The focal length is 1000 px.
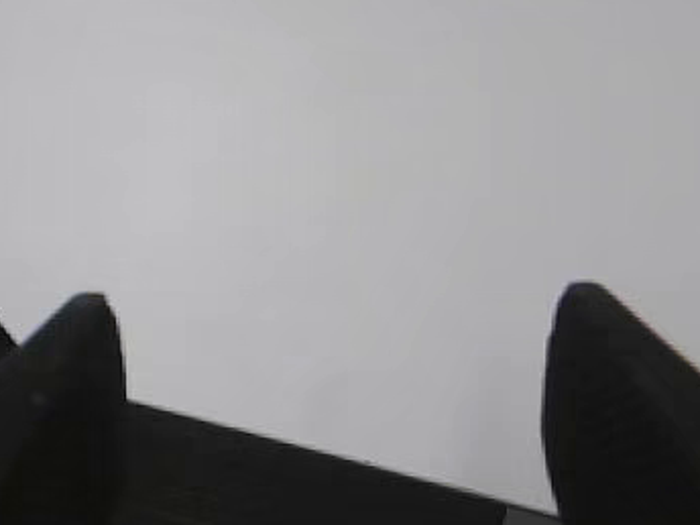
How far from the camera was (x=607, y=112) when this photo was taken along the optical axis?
33.5cm

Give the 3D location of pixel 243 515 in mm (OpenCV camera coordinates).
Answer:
(-103, 242, 997)

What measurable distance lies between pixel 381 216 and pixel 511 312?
5.1 cm

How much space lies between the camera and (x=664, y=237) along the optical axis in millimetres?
324

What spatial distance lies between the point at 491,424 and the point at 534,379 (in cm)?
1.9

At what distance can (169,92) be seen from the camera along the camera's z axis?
338mm

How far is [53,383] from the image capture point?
9.6cm

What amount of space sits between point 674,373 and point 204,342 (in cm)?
23.1

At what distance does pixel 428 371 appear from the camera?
31.2 cm

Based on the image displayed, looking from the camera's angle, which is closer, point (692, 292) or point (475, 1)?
point (692, 292)

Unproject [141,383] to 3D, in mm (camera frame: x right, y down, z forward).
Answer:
(-64, 37, 311)

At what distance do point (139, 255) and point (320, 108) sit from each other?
0.077m

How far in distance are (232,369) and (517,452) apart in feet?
0.293

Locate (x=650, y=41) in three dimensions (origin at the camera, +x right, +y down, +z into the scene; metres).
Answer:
(0.105, -0.077, 0.343)

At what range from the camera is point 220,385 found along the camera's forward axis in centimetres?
31.1

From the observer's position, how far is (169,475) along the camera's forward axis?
100.6 cm

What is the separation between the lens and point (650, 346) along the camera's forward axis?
103 mm

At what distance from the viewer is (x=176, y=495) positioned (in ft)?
3.288

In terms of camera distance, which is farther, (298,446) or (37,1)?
(37,1)

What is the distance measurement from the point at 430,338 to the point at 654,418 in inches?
8.85

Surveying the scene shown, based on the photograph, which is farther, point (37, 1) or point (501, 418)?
point (37, 1)
